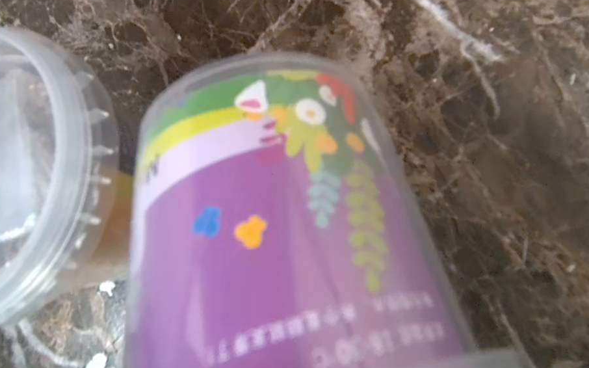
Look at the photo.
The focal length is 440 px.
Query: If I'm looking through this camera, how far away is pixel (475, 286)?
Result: Approx. 13.4 centimeters.
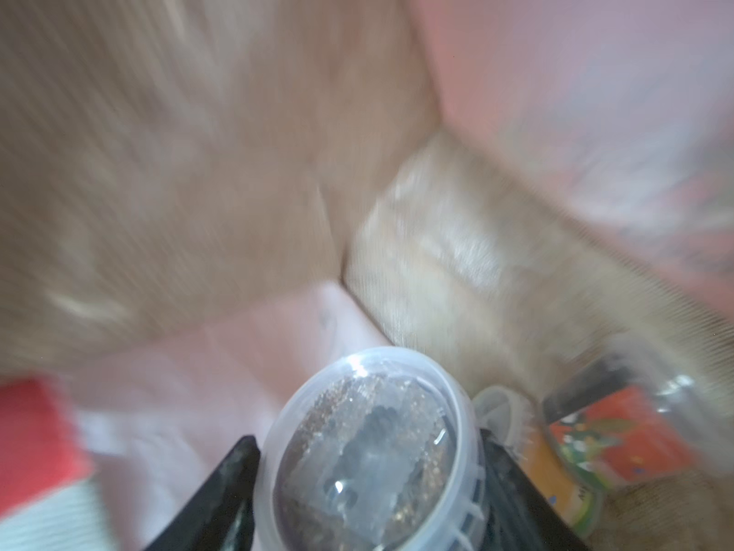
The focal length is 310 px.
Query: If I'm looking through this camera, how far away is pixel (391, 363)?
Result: Approx. 10.0 centimeters.
